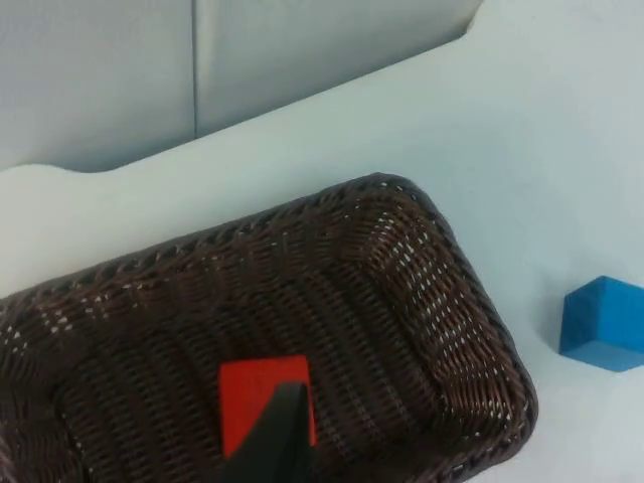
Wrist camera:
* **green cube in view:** nope
* **the point at x=288, y=291 z-depth (cm):** 42.4
* **camera proximity the point at x=547, y=290 vs the red cube:** red cube
* **the point at x=31, y=249 depth value (cm):** 41.4
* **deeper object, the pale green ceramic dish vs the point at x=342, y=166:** not found
